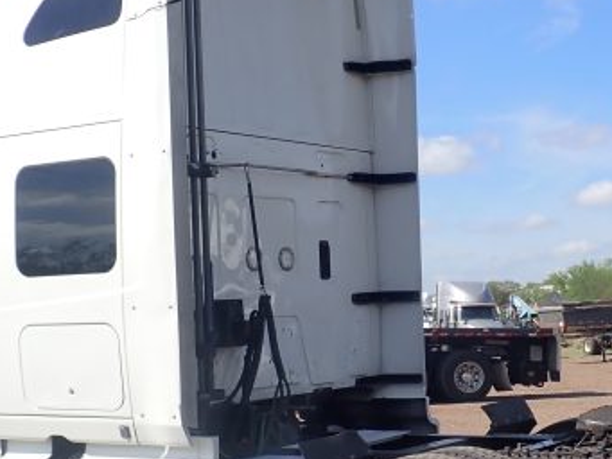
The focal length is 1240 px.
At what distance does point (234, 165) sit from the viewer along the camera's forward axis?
22.3 feet

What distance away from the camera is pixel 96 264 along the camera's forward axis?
6.50 meters

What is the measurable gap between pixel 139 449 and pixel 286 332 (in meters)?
1.09

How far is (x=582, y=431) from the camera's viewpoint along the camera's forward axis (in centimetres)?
618

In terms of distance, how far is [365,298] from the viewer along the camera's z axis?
25.1 feet

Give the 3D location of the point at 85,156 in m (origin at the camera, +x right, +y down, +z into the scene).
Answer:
(-1.15, -0.38, 6.57)

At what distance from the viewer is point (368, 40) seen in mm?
7769

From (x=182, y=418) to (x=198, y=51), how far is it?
1.87 meters

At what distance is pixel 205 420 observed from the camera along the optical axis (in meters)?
6.21

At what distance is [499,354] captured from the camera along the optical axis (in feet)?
72.6

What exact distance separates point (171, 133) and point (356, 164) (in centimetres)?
177

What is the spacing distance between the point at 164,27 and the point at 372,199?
2054mm

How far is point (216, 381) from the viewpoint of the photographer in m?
6.49

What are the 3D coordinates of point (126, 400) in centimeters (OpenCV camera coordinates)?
(-92, 89, 638)

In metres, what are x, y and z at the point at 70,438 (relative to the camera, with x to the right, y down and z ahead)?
(-1.27, 1.13, 6.68)

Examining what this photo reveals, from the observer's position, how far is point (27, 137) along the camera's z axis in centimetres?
686

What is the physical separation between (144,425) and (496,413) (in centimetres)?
215

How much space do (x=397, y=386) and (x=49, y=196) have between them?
2449 millimetres
